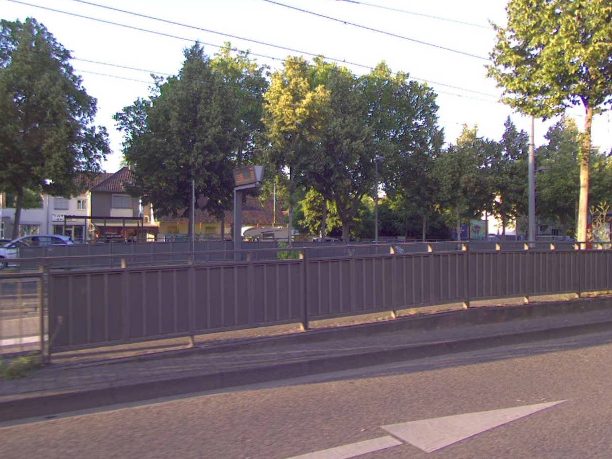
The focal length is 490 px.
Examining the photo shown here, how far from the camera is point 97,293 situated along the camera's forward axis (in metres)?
4.66

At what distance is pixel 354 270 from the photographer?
640 cm

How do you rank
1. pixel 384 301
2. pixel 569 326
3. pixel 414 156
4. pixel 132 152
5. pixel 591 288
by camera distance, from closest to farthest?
1. pixel 384 301
2. pixel 569 326
3. pixel 591 288
4. pixel 132 152
5. pixel 414 156

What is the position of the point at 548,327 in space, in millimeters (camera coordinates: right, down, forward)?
(3492, 1351, 7358)

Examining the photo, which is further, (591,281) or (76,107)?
(76,107)

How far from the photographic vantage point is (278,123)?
62.0 feet

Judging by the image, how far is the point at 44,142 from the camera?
75.9 feet

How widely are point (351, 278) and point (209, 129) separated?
900 inches

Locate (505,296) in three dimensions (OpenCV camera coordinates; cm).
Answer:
(315, 102, 801)

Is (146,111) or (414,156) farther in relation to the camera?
(414,156)

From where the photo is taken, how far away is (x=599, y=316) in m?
8.16

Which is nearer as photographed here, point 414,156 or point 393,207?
point 414,156

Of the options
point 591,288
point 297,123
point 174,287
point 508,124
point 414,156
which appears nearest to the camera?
point 174,287

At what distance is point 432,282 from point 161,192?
2584 cm

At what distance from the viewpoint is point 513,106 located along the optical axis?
1102 cm

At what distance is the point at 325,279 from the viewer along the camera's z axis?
6.14 m

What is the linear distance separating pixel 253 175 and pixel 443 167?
11.0m

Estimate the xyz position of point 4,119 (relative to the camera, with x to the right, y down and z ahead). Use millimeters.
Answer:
(-14778, -5172, 22889)

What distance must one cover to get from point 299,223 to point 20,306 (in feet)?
185

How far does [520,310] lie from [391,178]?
40061 mm

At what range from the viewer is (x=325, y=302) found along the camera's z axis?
6.16 m

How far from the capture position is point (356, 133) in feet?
111

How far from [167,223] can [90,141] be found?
62.3ft
